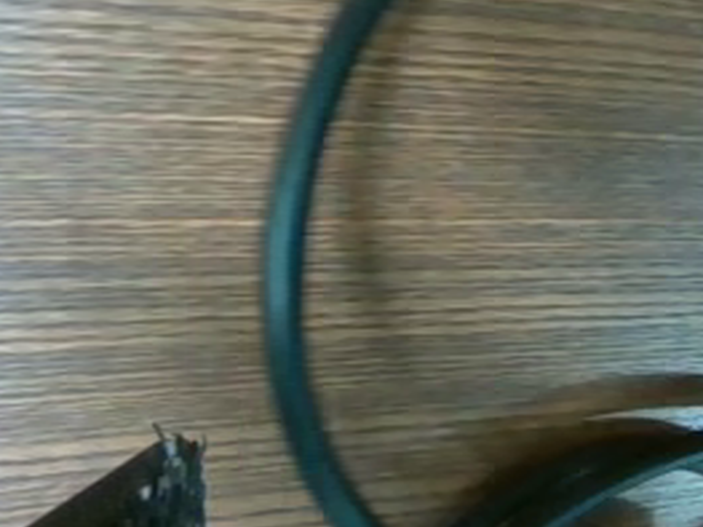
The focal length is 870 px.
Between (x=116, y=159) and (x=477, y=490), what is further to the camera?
(x=477, y=490)

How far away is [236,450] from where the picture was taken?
0.141 meters

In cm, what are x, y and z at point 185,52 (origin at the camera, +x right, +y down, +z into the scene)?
(-2.2, -2.9, 12.0)

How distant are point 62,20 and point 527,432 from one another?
0.097 meters

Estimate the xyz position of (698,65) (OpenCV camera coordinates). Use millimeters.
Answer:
(57, -32, 134)

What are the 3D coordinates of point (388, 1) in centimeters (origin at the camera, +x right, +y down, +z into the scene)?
(0.5, -3.7, 12.1)

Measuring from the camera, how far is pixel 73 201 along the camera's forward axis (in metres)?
0.124

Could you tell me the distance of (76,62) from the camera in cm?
11.8

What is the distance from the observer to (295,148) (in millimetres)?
126

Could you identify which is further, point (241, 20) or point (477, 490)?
point (477, 490)

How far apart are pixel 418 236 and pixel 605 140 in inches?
1.35

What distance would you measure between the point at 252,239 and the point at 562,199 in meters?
0.049

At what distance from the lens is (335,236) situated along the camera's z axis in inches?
5.22

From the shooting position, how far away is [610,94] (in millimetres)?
133

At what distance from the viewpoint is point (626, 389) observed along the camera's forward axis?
152mm

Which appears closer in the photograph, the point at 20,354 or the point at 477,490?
the point at 20,354

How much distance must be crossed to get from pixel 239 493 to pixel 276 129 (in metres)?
0.058

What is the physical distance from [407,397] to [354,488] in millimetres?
16

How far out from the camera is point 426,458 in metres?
0.148

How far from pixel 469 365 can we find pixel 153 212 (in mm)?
55

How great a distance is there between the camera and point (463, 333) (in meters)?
0.142
